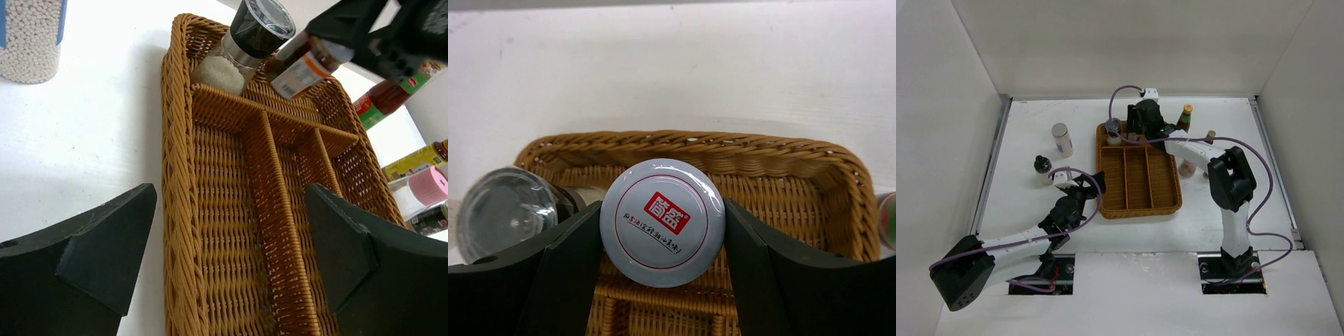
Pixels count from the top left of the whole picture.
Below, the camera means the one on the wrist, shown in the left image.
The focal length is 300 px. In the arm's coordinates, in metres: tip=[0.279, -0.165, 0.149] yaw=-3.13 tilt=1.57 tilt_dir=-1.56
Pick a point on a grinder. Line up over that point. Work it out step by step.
Grinder: pixel (252, 34)
Spot straight below the gripper: (144, 266)
Error right in the picture ≈ 0.025 m
Error up in the picture ≈ 0.187 m
Picture right, in the arm's axes = (cos(yaw), sin(yaw)) = (cos(-3.13), sin(-3.13)) = (-1.000, -0.012)
Picture up, in the arm's axes = (-sin(yaw), cos(yaw)) = (0.012, -1.000)
Move = error right · picture right + error up · picture up = 0.025 · (-1.000, -0.012) + 0.187 · (0.012, -1.000) = (-0.023, -0.187) m
Target = tip + move = (0.279, -0.165) + (-0.023, -0.187) = (0.256, -0.352) m
Length of the move = √((-0.023)² + (-0.187)²) = 0.188 m
Lined up before moving (within 0.02 m)? 0.188 ≥ 0.02, so no
